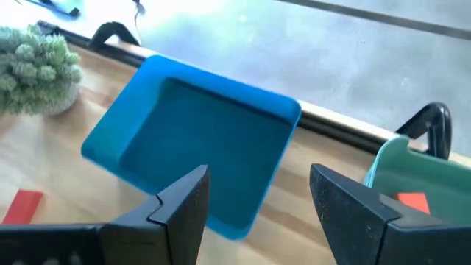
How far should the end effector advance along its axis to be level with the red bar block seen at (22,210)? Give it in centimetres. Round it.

roughly 19 centimetres

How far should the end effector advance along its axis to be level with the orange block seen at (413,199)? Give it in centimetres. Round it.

roughly 14 centimetres

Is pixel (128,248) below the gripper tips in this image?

yes

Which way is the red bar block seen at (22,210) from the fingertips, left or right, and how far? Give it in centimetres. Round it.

left: 33 centimetres

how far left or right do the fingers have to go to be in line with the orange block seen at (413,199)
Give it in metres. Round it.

right: 0.19 metres

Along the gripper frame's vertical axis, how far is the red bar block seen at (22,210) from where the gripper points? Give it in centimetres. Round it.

down: 17 centimetres

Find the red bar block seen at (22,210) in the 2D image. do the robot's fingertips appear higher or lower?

higher

